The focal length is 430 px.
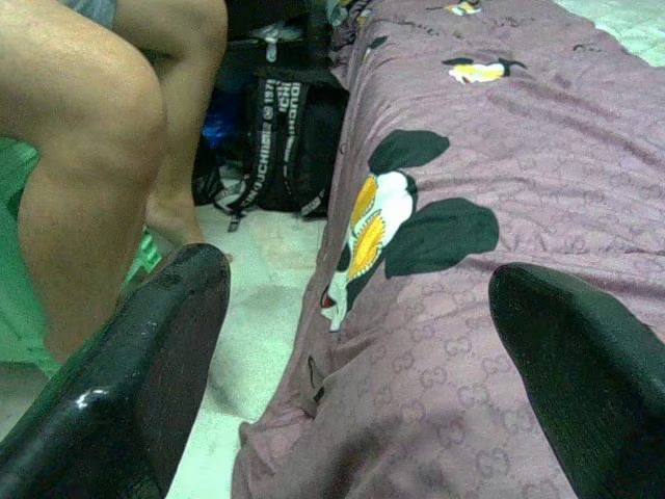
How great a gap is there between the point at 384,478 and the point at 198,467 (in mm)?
505

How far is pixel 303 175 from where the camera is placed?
106.5cm

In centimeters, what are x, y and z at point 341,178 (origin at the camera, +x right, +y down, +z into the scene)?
(1.3, -13.2, 78.4)

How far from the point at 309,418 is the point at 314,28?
2.971 feet

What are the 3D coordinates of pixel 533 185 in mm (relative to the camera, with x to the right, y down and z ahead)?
(182, -58, 382)

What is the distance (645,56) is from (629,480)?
0.971 metres

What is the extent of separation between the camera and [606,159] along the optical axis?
16.14 inches

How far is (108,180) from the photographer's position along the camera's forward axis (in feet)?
1.354

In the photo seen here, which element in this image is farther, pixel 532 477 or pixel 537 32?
pixel 537 32

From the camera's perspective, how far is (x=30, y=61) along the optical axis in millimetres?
357

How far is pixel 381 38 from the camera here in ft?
2.868

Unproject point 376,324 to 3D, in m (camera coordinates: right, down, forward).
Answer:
(0.032, 0.058, 0.323)

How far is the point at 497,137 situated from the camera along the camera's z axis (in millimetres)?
470

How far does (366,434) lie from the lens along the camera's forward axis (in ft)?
0.854

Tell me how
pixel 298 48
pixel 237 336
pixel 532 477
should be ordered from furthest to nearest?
pixel 298 48 > pixel 237 336 > pixel 532 477

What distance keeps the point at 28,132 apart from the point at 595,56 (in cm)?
80.6

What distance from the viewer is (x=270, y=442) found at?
554 millimetres

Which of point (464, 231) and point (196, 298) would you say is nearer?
point (196, 298)

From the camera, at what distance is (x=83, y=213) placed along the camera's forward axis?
1.387 feet

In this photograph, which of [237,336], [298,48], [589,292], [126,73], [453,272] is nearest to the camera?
[589,292]

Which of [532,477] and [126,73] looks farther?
[126,73]

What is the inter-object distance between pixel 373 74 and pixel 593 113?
383 millimetres

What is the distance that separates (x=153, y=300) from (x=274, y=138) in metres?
1.022
